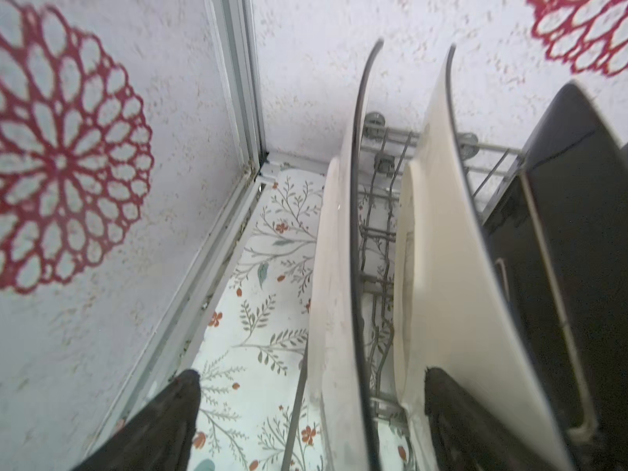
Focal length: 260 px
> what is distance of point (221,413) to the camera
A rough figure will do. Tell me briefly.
From the lens, point (221,413) is about 3 in away.
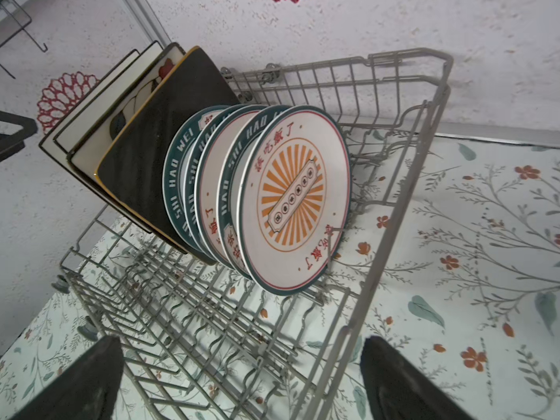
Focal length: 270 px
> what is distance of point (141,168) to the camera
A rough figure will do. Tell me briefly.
From the lens, point (141,168) is about 11 in away.
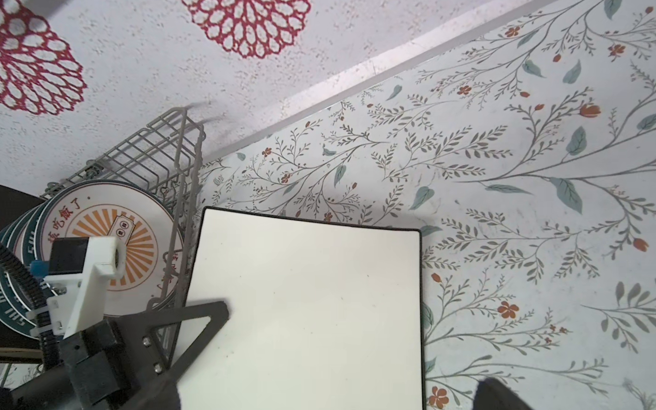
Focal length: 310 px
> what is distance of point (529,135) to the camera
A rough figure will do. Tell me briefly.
From the lens, point (529,135) is about 13 in away.
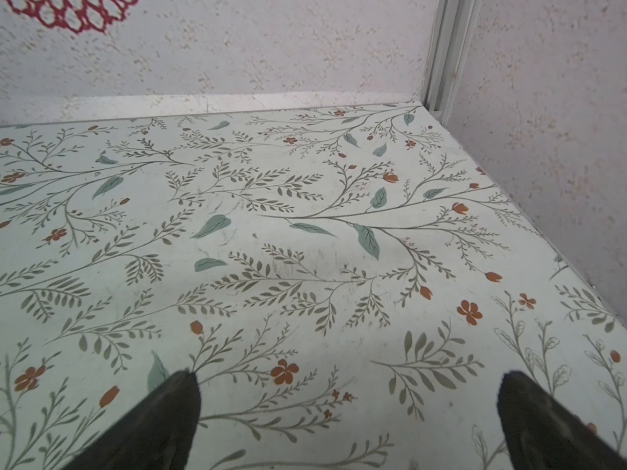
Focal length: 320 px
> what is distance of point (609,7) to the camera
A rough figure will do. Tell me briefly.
From the lens, point (609,7) is about 9 in away.
